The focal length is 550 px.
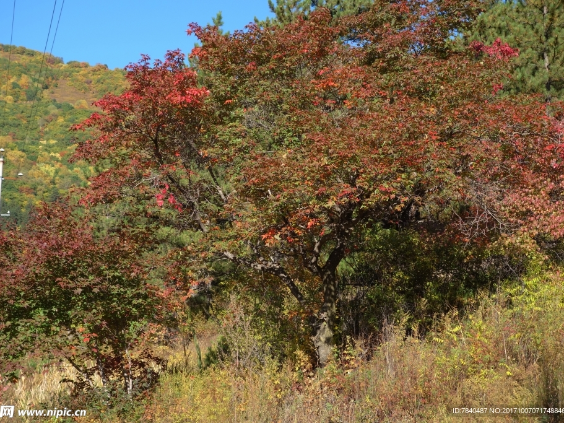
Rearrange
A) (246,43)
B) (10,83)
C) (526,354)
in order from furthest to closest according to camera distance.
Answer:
(10,83) > (246,43) > (526,354)

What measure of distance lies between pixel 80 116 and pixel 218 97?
5177 centimetres

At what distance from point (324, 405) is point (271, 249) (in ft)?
9.56

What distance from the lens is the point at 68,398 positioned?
22.4ft

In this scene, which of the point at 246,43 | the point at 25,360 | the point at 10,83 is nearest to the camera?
the point at 25,360

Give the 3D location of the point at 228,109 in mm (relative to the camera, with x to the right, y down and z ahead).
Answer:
(-901, -1717, 9204)

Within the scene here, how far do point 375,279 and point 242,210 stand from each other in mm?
3705

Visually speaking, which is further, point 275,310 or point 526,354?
point 275,310

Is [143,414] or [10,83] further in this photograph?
[10,83]

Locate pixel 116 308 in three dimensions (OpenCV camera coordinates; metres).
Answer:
(-2.07, 1.21, 6.77)

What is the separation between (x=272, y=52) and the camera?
9249 millimetres

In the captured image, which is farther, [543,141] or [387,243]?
[387,243]

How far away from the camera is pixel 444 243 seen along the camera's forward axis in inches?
397

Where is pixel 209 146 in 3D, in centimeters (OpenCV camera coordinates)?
(-120, -108, 903)

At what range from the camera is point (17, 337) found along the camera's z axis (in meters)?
6.54

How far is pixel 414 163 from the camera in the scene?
21.8 feet

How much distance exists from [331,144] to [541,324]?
3.28 m

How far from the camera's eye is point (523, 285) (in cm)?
824

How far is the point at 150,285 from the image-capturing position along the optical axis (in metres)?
7.23

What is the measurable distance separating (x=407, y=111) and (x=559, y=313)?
3.17 m

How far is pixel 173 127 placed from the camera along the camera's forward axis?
891 cm

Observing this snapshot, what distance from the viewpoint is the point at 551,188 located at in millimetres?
8118

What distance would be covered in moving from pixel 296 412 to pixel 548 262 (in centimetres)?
491
